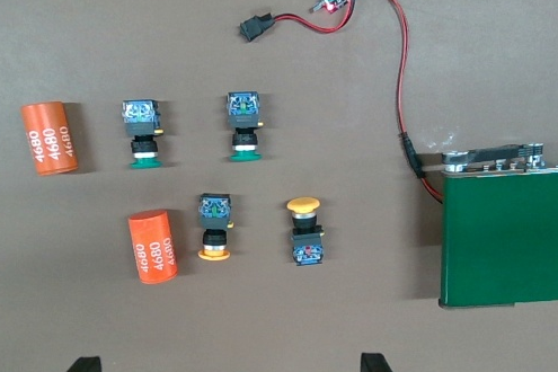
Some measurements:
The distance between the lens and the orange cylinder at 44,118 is 482 mm.
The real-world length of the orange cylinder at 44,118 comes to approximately 79 mm.
